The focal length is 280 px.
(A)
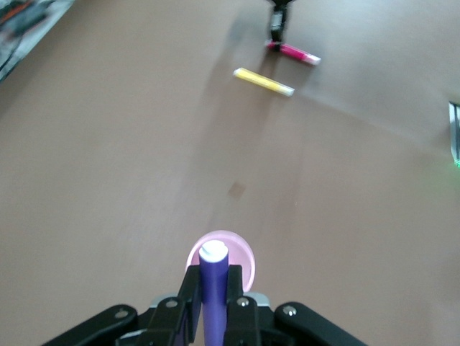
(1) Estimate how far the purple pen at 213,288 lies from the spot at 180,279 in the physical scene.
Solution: approximately 32.2 centimetres
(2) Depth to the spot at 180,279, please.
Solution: approximately 43.9 centimetres
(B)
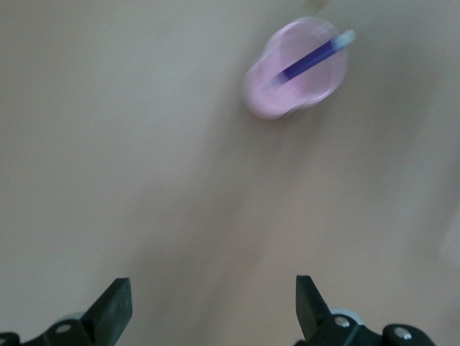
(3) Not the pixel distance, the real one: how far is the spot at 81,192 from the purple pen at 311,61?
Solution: approximately 30.8 centimetres
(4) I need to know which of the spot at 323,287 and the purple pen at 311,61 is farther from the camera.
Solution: the spot at 323,287
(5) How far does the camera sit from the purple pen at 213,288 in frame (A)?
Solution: approximately 14.3 centimetres
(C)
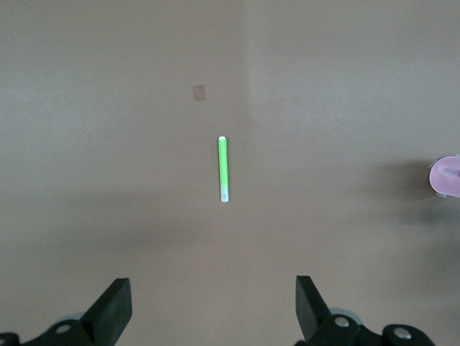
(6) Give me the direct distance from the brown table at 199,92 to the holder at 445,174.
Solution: approximately 52.3 centimetres
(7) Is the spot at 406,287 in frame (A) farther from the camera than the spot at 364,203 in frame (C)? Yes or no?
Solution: no
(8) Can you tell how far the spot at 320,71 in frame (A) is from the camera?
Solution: approximately 67.7 centimetres
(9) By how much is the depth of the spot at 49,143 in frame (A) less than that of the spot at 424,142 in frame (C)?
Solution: 10.9 centimetres
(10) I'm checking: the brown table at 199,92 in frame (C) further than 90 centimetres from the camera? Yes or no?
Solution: no
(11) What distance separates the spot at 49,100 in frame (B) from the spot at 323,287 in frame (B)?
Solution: approximately 46.0 centimetres
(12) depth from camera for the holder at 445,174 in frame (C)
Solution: approximately 55.8 centimetres
